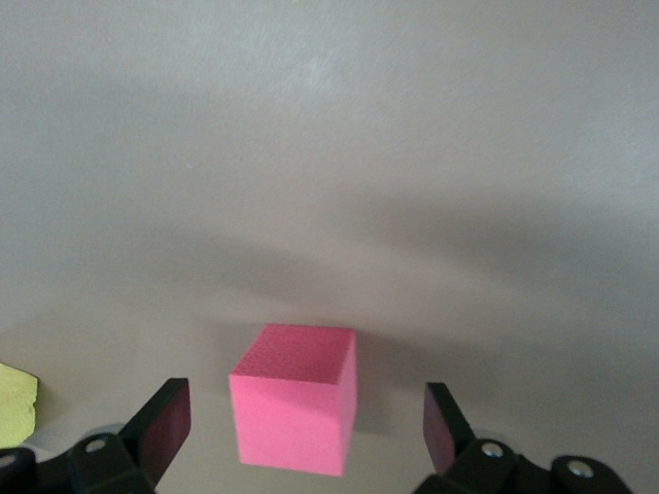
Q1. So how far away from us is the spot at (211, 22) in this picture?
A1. 0.219 m

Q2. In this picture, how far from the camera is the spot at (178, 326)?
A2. 0.279 m

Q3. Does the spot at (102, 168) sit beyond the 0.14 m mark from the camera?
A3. yes

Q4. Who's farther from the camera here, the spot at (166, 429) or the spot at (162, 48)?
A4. the spot at (162, 48)

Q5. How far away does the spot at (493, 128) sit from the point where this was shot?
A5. 0.210 m

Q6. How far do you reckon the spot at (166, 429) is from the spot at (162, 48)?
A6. 0.205 m

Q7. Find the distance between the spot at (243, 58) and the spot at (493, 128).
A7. 0.142 m

